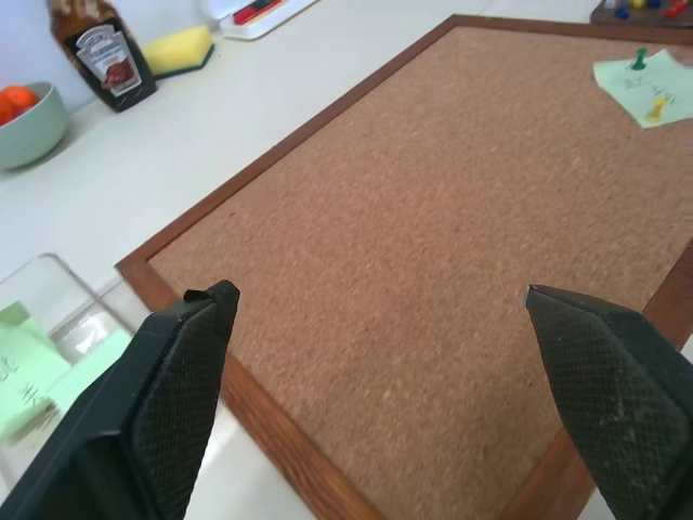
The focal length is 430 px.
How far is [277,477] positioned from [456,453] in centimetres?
7.8

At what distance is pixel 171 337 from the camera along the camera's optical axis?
0.072 metres

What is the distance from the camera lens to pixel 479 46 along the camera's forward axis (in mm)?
376

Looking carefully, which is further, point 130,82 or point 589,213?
point 130,82

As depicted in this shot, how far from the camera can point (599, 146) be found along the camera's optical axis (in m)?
0.255

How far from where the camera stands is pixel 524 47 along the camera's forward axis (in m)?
0.355

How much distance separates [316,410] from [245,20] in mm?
548

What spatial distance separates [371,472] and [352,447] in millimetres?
13

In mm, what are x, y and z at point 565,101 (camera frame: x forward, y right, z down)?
(292, 149, -113)

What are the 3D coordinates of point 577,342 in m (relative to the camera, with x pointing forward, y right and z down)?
(0.082, 0.044, 0.015)

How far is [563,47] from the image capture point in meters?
0.340

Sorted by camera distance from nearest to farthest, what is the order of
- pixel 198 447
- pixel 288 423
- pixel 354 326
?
1. pixel 198 447
2. pixel 288 423
3. pixel 354 326

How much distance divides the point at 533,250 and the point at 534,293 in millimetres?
127

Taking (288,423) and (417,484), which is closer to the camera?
(417,484)

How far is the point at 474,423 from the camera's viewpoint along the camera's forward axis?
171mm

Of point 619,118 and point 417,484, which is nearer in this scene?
point 417,484

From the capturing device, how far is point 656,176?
0.752ft

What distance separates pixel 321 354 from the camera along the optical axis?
211mm

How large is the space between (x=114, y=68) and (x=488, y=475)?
0.567 meters

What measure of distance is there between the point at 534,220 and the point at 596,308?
0.534 ft

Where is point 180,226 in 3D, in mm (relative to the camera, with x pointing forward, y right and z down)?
(313, -126, -27)

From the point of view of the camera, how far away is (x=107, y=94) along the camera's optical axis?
506mm

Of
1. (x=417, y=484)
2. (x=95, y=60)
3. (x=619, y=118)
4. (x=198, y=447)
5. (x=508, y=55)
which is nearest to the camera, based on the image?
(x=198, y=447)
